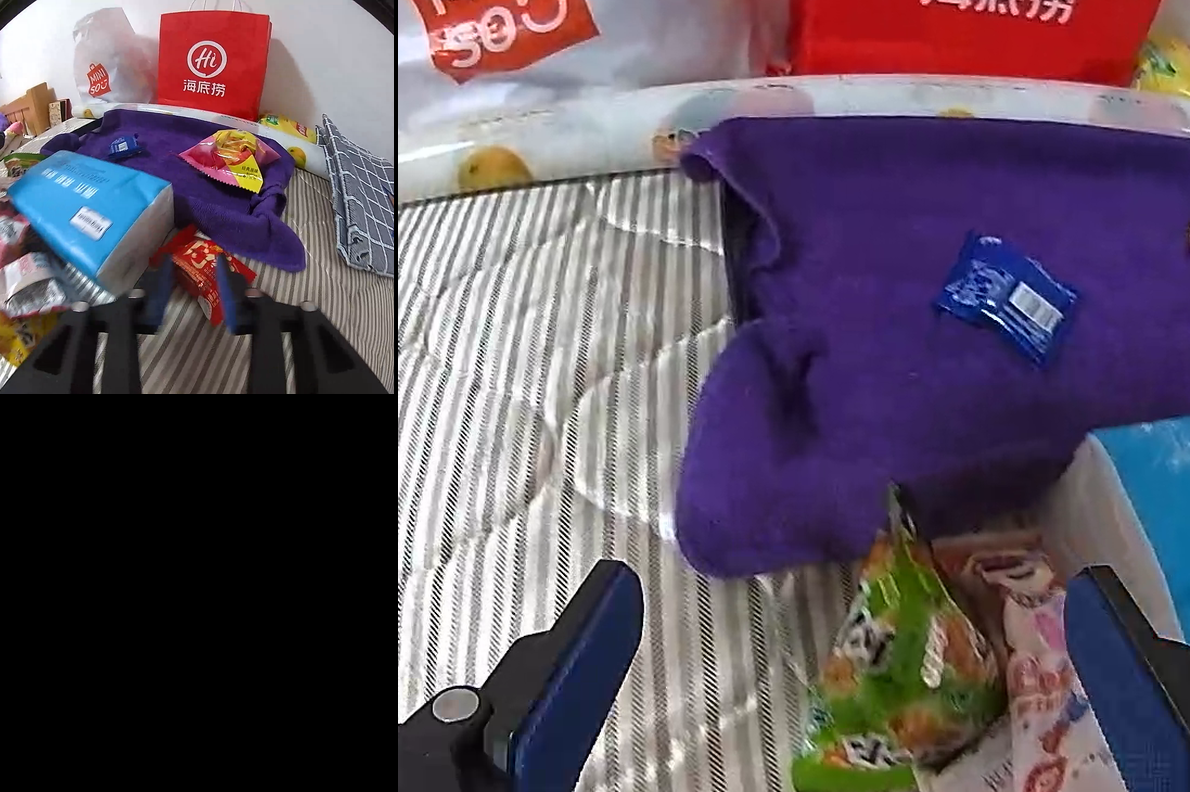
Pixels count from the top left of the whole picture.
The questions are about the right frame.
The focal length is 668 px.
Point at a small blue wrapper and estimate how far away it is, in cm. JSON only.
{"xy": [1004, 298], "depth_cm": 26.9}
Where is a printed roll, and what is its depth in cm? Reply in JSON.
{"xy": [580, 141], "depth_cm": 30.1}
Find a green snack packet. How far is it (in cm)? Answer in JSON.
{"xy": [895, 668], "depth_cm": 15.0}
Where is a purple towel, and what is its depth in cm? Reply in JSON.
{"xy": [949, 353], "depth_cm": 26.8}
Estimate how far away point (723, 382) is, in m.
0.205
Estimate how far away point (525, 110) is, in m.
0.296
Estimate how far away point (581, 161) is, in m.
0.308
